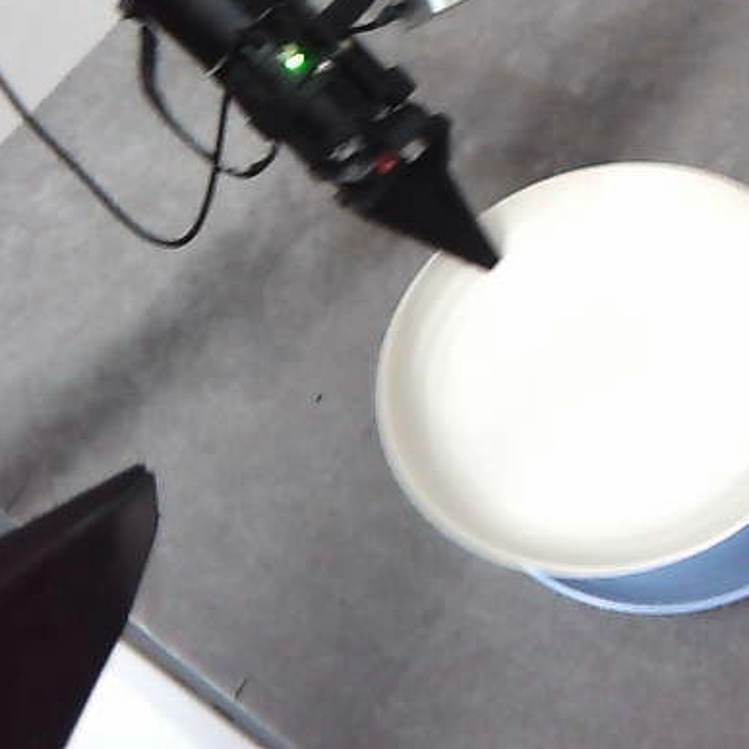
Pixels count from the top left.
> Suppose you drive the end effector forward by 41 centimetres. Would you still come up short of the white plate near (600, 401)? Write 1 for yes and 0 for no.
0
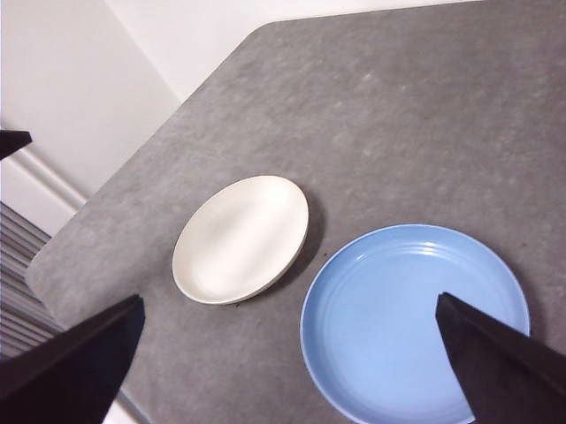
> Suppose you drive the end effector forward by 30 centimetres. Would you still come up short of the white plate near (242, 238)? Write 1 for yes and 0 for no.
1
